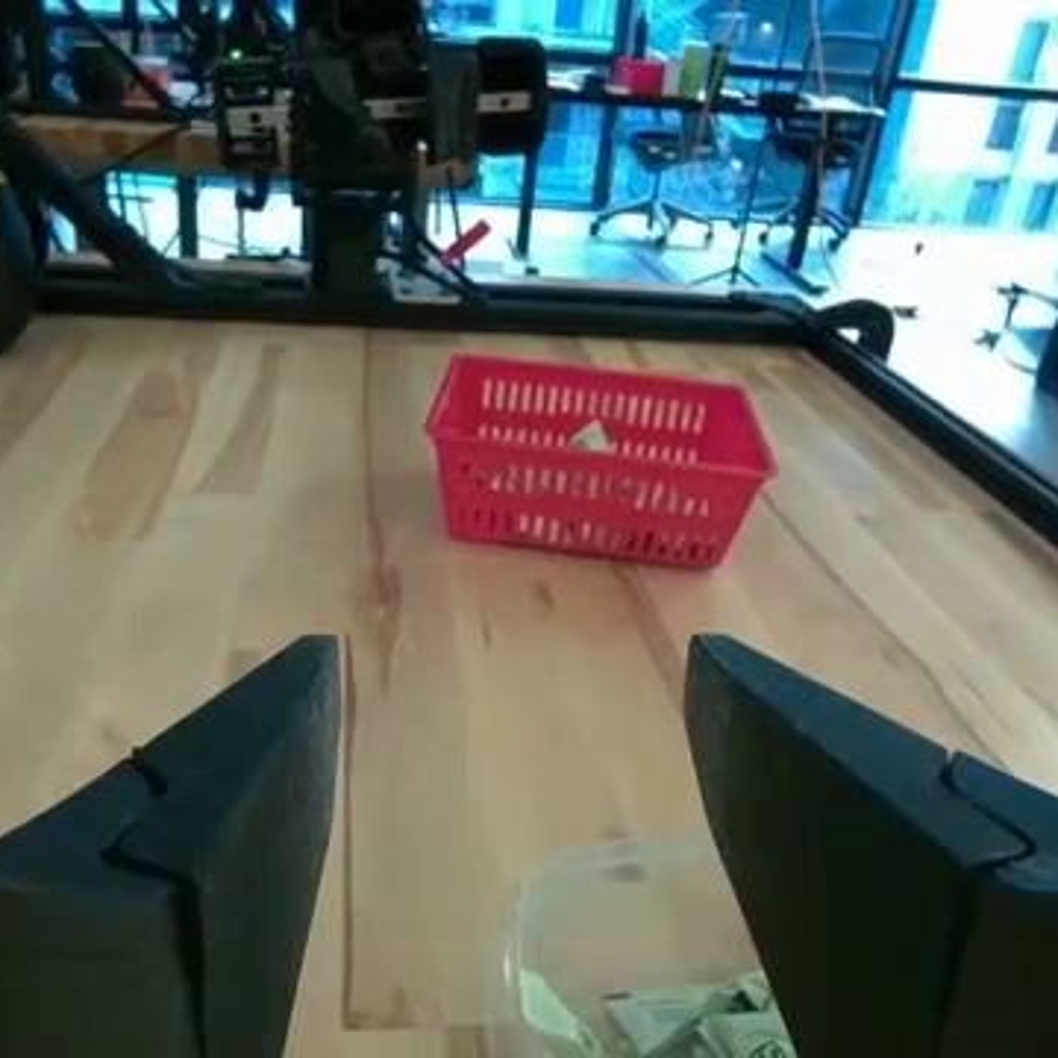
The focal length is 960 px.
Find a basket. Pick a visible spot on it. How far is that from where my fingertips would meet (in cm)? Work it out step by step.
Where the fingertips would meet: pixel (536, 688), depth ≈ 10.9 cm
Basket: pixel (648, 501), depth ≈ 41.2 cm
Forward = object depth - fingertip depth = 41.2 - 10.9 = 30.3 cm
Right of the fingertips ≈ 7.7 cm
Down from the fingertips ≈ -2.9 cm
Total distance = √(forward² + right² + down²) = √(30.3² + 7.7² + (-2.9)²) = 31.4 cm
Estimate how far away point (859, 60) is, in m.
4.129
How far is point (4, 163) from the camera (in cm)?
69.1
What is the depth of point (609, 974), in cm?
24.9
